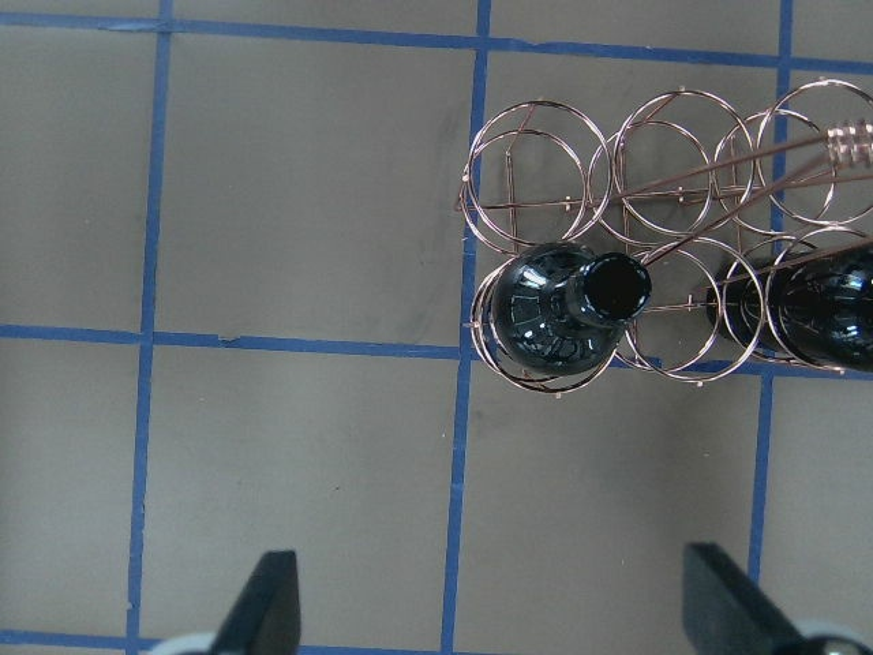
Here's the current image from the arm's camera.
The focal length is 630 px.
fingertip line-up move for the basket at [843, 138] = Right by 4.0 inches; up by 4.3 inches
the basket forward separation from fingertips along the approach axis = 1.0 inches
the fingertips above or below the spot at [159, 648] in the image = Above
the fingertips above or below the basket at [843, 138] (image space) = Below
